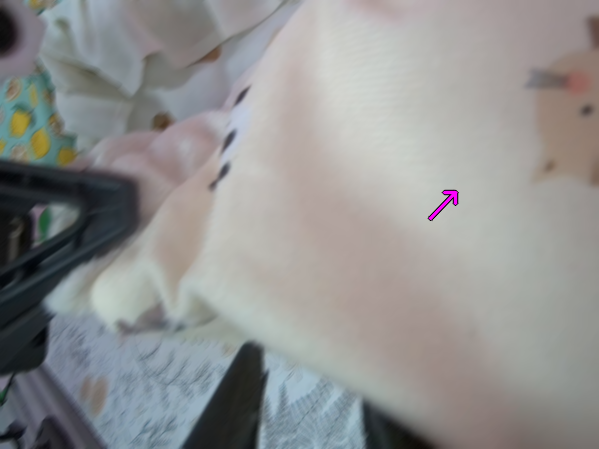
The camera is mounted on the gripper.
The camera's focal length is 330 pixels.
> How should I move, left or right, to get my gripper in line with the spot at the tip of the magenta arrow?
right
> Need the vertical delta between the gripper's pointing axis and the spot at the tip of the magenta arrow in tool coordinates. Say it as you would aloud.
six centimetres up
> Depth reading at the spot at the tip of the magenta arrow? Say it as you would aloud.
six centimetres
